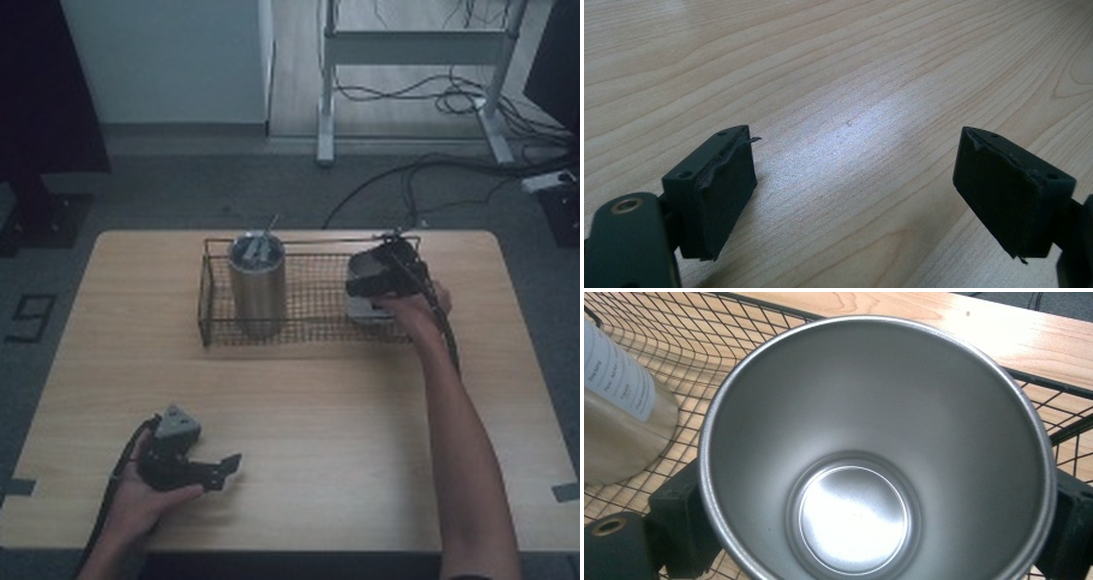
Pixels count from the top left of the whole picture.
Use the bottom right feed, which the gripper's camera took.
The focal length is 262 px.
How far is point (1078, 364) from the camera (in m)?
0.192
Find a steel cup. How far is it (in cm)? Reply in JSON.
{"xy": [872, 448], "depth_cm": 12.1}
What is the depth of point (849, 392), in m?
0.100
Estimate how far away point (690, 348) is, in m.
0.225
